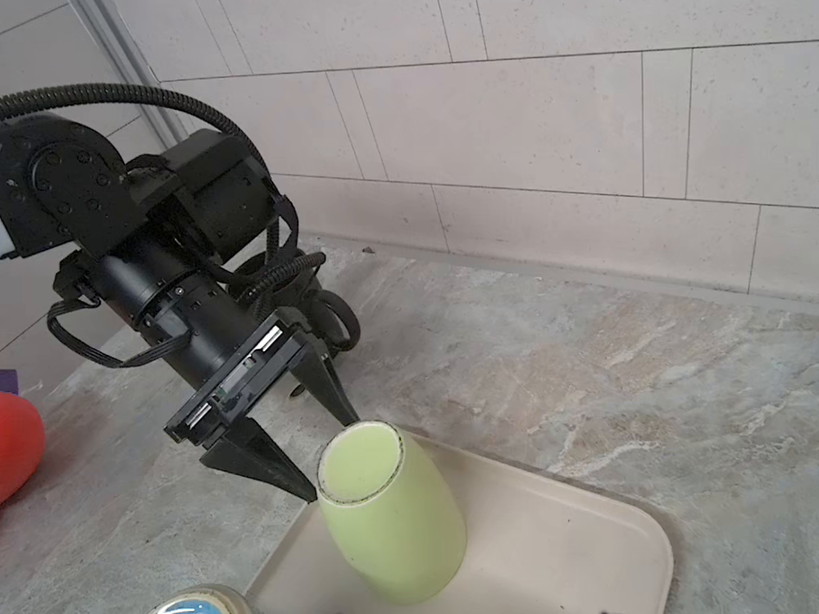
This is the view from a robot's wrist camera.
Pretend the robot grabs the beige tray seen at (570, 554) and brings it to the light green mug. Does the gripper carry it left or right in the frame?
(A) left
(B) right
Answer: A
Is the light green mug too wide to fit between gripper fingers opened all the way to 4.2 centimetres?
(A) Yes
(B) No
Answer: A
